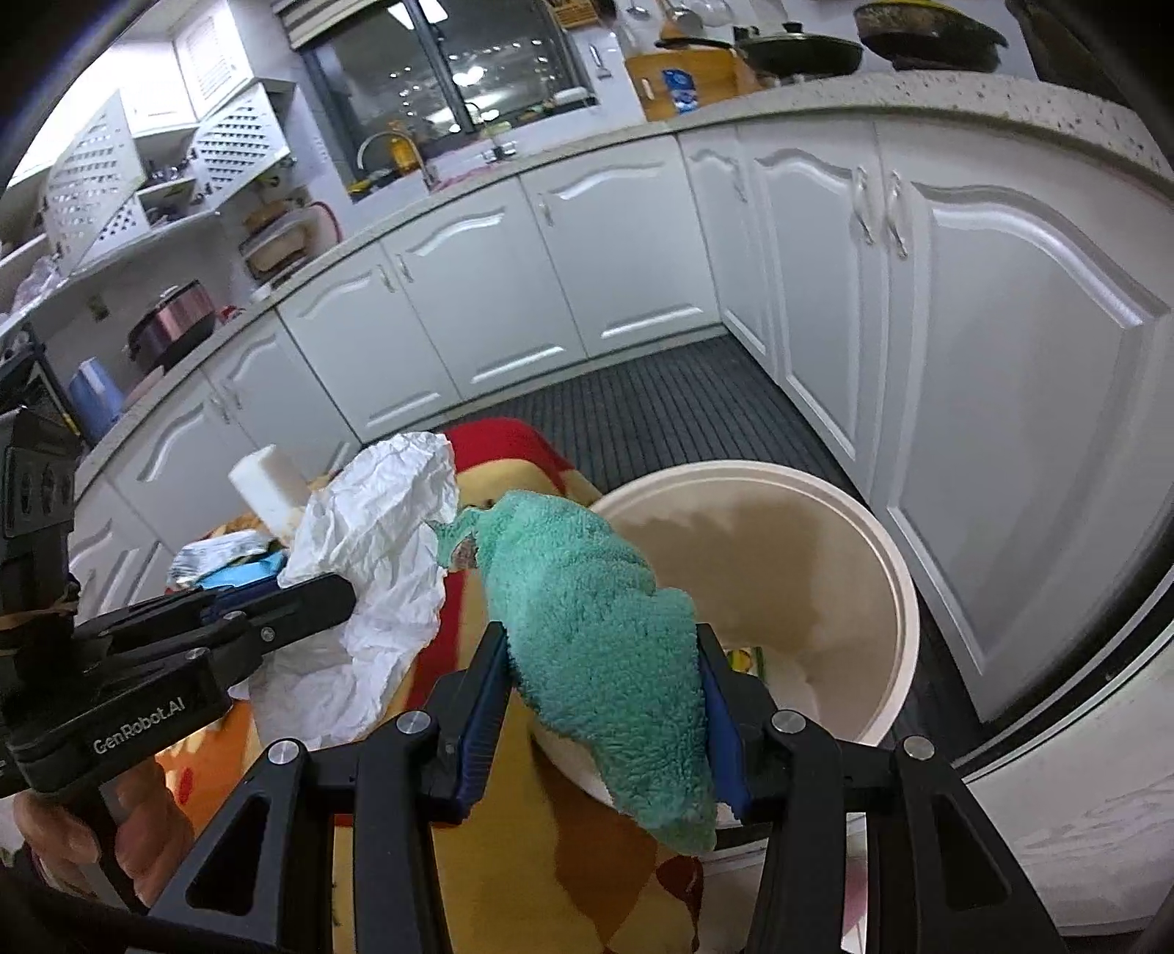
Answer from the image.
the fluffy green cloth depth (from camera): 9.9 centimeters
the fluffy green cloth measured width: 4.4 centimeters
